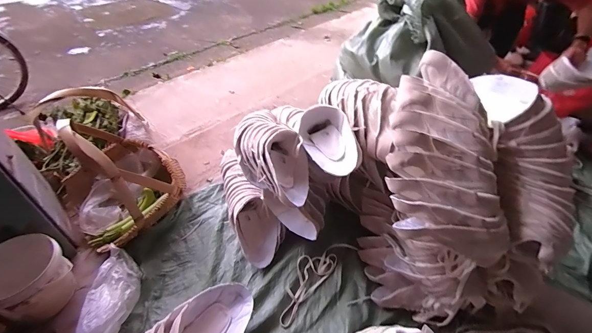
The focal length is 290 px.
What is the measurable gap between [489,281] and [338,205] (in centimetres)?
49.8

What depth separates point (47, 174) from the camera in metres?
1.091

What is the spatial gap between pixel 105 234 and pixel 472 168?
1.110 metres

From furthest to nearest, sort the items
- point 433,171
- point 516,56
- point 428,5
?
point 516,56 → point 428,5 → point 433,171

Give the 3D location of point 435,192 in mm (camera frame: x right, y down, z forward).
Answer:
(296, 55, 639)

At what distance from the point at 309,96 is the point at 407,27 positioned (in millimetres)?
795

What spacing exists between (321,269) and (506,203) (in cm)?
54.5

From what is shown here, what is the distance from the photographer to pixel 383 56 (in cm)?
124.6

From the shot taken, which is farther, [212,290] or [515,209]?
[212,290]

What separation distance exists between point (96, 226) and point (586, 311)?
5.320ft

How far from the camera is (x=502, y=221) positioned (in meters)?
0.636

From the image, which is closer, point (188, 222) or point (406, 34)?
point (188, 222)

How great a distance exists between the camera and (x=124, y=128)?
4.009 feet

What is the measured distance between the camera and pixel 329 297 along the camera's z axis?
0.904 meters

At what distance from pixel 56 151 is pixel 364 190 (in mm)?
1228

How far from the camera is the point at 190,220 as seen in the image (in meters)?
1.082

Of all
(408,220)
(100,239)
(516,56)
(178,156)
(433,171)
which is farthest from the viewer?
(516,56)

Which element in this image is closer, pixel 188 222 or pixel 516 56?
pixel 188 222

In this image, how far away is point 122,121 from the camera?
1.228 metres

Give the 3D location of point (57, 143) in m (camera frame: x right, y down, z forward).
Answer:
(-1.022, -0.099, 1.168)

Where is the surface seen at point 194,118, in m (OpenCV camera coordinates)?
(-0.618, -0.291, 1.693)

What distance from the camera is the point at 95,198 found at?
3.401 ft

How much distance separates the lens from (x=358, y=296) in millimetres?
903
